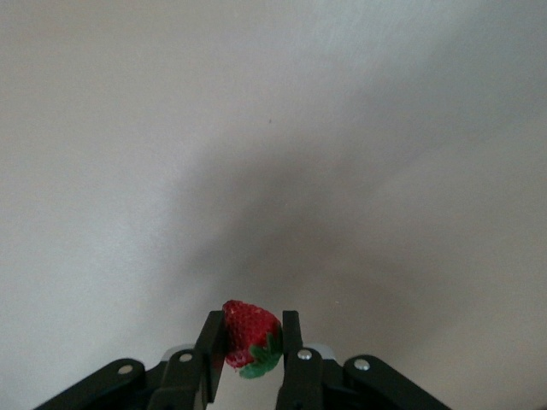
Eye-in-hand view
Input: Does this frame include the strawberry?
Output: yes
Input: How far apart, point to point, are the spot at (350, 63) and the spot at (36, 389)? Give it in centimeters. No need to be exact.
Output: about 50 centimetres
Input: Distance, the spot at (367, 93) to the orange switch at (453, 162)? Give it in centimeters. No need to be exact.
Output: not in the image
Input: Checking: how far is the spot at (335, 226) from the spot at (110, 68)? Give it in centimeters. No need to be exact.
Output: about 23 centimetres
